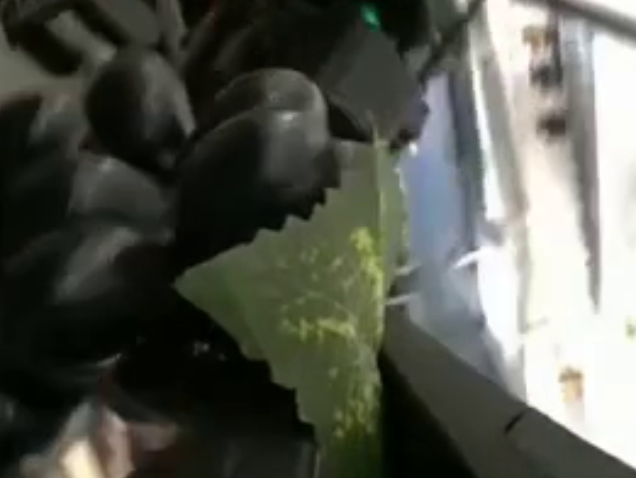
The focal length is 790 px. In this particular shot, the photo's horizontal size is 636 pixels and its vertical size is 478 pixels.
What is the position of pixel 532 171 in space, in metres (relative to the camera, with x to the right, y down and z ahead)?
(1.302, -0.417, 4.940)

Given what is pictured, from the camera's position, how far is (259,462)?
0.212 ft

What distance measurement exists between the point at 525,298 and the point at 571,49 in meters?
1.638

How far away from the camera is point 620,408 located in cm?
473.9

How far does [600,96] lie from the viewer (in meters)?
4.314

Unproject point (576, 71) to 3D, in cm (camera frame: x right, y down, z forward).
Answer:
(142.5, -93.2, 446.0)

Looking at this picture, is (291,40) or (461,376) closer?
(461,376)

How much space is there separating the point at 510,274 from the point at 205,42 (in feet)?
16.796

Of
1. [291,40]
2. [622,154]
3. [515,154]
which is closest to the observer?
[291,40]

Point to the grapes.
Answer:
[35, 223]

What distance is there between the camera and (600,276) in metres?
4.624

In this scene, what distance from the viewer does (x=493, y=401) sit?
0.078 metres

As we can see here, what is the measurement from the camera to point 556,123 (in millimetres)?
4804

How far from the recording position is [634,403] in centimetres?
462.6

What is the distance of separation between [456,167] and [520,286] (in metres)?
0.873

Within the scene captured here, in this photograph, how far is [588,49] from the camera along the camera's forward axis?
435.1 centimetres

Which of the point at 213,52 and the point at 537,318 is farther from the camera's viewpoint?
the point at 537,318

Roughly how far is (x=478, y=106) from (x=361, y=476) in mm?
5048
